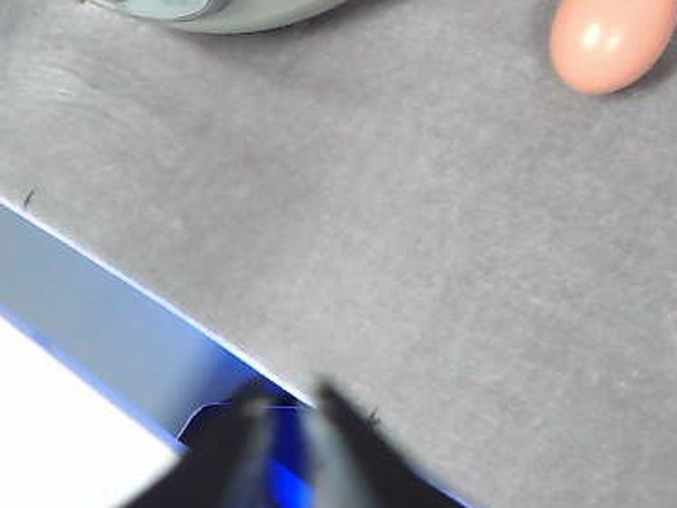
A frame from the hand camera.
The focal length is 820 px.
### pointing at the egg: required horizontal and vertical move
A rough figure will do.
Right 123 millimeters and up 38 millimeters

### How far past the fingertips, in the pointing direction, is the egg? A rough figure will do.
199 millimeters

